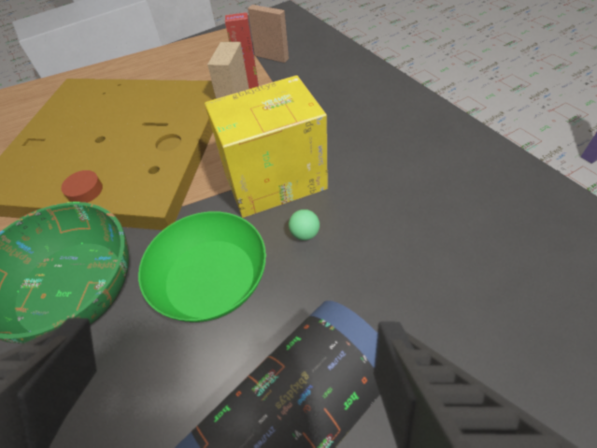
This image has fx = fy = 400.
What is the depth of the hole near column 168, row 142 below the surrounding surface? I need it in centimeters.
0.6 centimetres
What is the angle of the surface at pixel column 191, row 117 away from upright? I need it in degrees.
90°
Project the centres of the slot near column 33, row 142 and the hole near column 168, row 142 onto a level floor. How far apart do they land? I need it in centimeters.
15.7 centimetres
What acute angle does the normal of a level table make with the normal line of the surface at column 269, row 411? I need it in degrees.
1°
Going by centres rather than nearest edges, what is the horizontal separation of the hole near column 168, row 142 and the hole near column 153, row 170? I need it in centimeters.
4.2 centimetres
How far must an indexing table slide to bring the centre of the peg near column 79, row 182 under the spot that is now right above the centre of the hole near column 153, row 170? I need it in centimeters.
6.8 centimetres
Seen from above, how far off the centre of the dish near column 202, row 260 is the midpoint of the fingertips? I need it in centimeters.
13.9 centimetres
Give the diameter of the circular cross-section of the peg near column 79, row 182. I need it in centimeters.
3.4 centimetres
